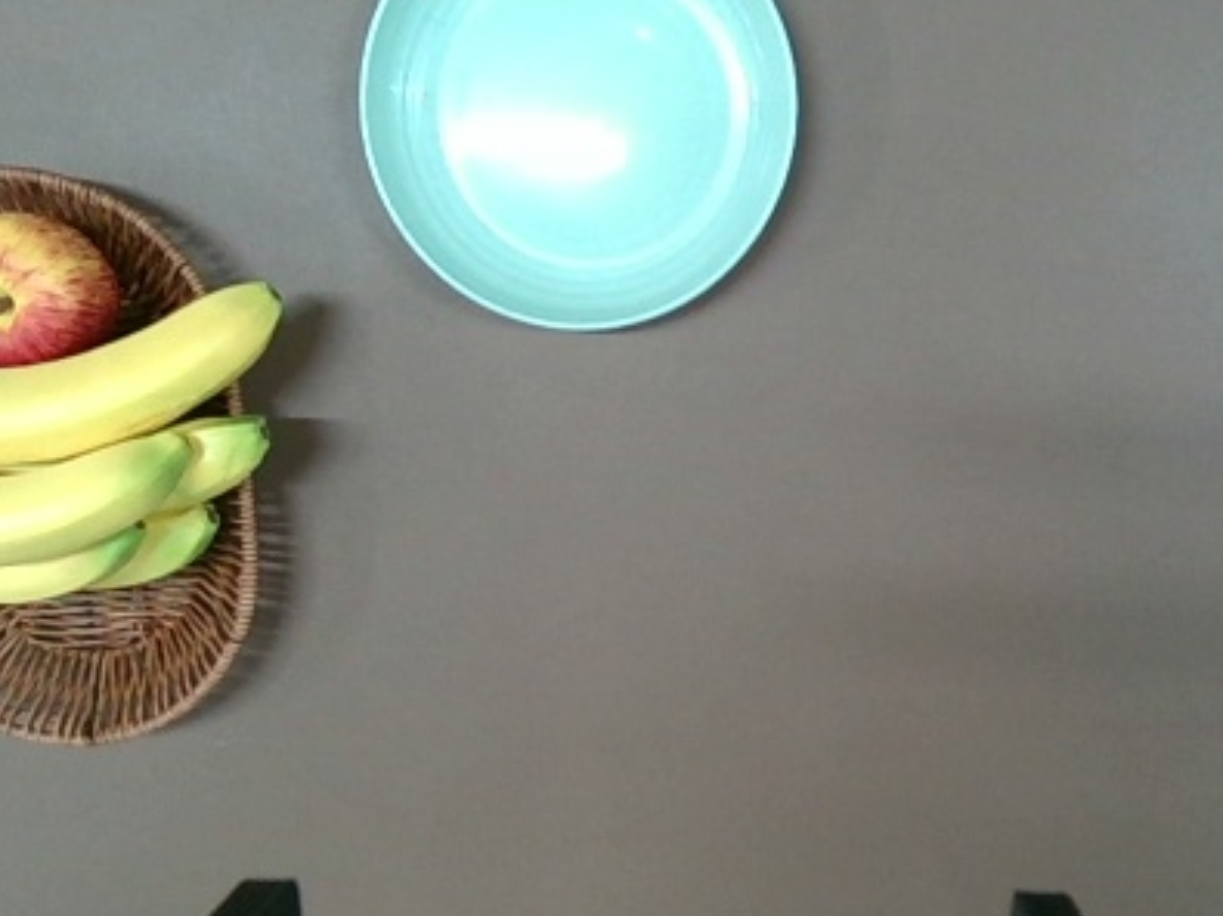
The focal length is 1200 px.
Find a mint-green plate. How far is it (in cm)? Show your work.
Position in the image: (577, 72)
Edges: (360, 102), (797, 102)
Apparent size = 797 - 360 = 437 px
Actual size: about 19.7 cm
Distance = focal length * actual size / apparent size = 1200 * 19.7 / 437 = 54.1 cm
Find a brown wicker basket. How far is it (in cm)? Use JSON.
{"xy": [100, 663], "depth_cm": 60.7}
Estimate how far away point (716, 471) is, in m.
0.596
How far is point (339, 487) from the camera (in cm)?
60.0
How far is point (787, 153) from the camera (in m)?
0.542
